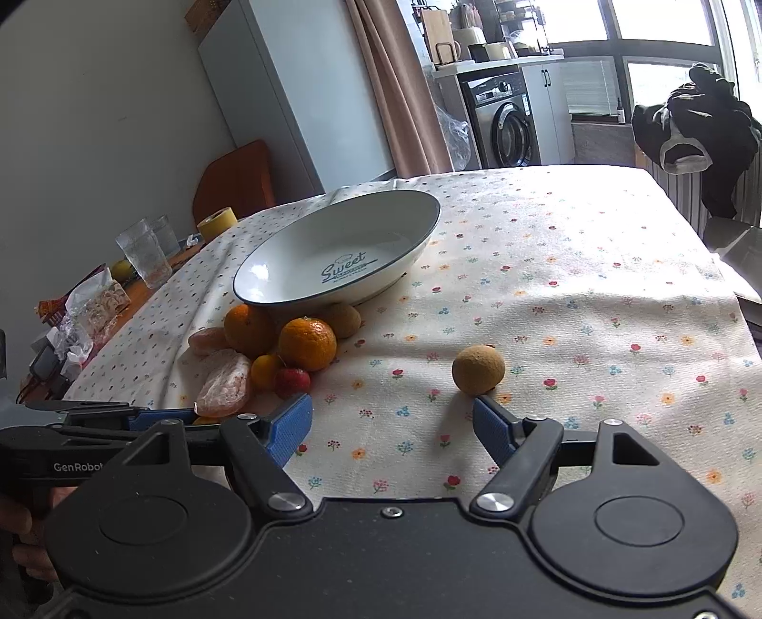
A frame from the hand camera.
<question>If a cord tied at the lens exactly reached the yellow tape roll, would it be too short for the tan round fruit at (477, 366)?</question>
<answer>No</answer>
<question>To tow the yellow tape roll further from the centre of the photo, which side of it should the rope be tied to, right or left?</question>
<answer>Left</answer>
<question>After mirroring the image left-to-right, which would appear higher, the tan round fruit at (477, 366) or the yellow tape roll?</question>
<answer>The yellow tape roll</answer>
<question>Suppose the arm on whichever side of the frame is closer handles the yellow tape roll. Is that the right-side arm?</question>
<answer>No</answer>
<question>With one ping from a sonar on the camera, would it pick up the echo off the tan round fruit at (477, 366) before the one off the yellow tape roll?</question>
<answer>Yes</answer>
